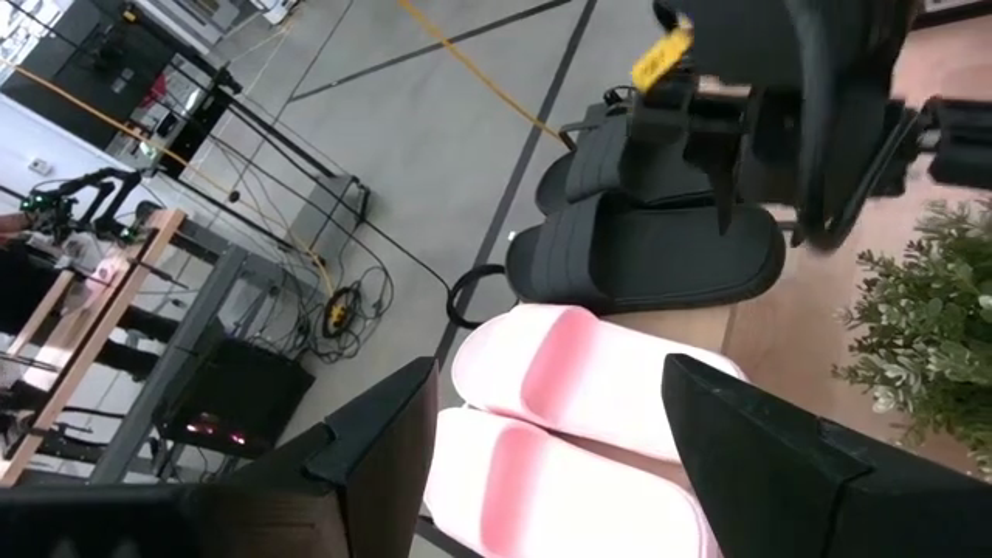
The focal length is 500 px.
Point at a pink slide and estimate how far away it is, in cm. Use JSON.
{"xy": [555, 369], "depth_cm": 37.9}
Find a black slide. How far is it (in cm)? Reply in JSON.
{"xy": [614, 258], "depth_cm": 41.7}
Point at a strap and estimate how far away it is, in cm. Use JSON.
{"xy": [594, 171], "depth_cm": 45.0}
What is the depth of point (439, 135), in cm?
279.2
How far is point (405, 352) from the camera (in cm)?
214.0
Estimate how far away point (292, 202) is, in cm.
307.4
